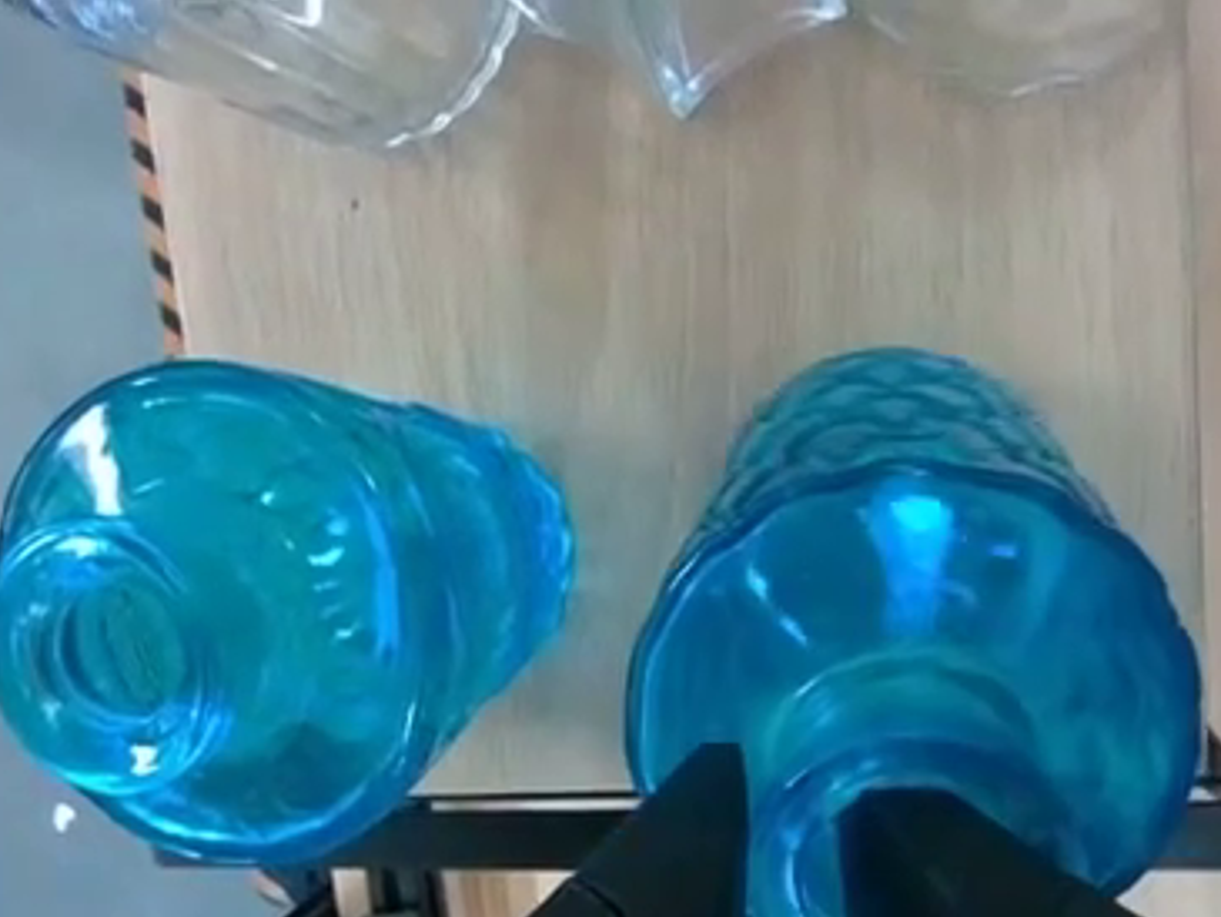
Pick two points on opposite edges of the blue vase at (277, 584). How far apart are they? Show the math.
Physical size ≈ 6.7 cm
Edges: (211, 857), (326, 385)
Size in pixels = √((326 − 211)² + (857 − 385)²) = 486 px
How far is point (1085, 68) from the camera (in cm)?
17.9
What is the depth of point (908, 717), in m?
0.10
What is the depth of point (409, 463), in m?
0.15
